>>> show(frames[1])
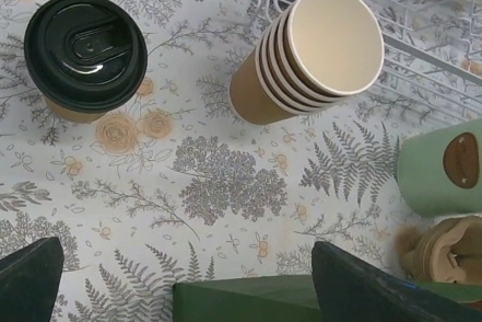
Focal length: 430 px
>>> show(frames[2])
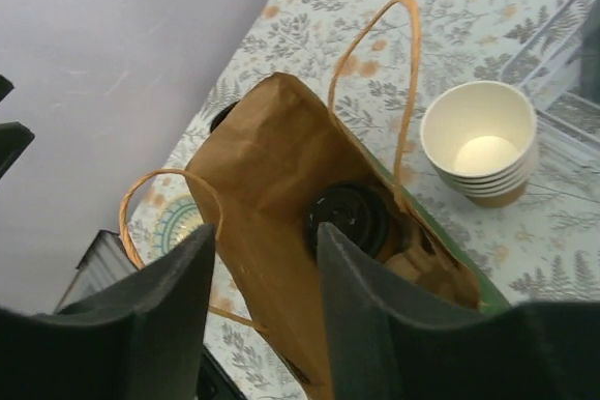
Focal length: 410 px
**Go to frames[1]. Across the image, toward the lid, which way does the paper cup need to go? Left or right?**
left

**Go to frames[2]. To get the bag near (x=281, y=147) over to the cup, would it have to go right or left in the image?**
right

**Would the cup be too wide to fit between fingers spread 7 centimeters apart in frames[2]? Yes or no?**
yes

